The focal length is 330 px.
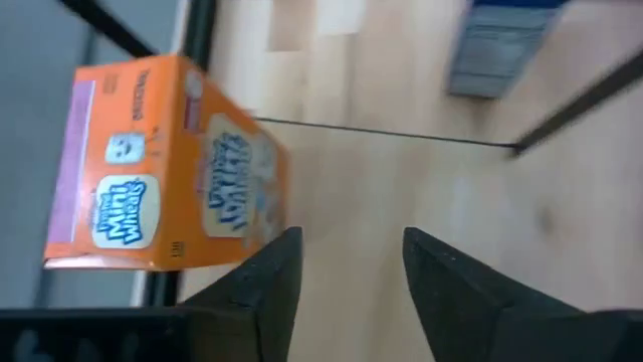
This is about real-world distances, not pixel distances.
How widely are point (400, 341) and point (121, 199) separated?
0.167m

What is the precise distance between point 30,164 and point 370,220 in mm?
1741

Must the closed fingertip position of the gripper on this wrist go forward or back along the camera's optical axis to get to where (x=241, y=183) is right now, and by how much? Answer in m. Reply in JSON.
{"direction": "forward", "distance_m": 0.042}

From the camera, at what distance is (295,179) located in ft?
0.717

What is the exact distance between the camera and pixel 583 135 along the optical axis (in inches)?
9.16

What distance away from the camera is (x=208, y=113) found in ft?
0.404

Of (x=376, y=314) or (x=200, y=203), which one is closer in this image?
(x=200, y=203)

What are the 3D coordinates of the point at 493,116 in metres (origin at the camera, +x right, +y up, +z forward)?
(0.129, 0.052, 0.247)

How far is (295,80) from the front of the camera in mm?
281

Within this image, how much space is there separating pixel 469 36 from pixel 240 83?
190mm

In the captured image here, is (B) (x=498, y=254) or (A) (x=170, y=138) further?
(B) (x=498, y=254)

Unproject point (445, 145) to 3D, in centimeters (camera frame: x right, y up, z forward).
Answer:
(7.6, 2.4, 20.5)

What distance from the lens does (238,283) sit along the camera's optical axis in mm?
67

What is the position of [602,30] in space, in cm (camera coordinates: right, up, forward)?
(20.9, 11.5, 24.3)

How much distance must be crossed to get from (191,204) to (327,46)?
0.216 metres

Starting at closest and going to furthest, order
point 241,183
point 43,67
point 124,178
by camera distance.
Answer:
point 124,178 < point 241,183 < point 43,67

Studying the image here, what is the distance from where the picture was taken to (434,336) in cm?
8.3

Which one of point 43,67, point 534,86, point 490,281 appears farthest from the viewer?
point 43,67

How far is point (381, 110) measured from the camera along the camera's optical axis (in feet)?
0.864

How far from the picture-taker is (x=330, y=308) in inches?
7.93

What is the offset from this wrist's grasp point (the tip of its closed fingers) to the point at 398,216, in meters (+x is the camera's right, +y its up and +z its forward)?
(0.036, -0.001, 0.094)

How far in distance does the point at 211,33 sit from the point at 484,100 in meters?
0.246

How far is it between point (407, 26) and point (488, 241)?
0.612ft

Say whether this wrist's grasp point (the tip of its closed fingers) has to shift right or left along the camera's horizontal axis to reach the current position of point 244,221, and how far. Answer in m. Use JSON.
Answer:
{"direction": "left", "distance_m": 0.048}

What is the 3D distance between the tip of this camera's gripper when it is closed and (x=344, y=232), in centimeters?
9.9

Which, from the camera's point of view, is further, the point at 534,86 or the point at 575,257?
the point at 534,86

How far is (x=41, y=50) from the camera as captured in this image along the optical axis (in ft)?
4.831
